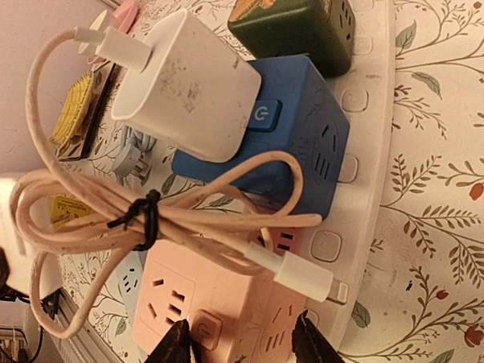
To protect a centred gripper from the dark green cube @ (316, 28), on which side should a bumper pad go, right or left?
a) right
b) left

a

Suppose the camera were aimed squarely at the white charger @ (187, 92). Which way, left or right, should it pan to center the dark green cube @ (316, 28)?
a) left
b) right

b

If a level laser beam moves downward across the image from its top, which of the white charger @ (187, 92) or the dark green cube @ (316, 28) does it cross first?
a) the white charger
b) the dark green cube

b

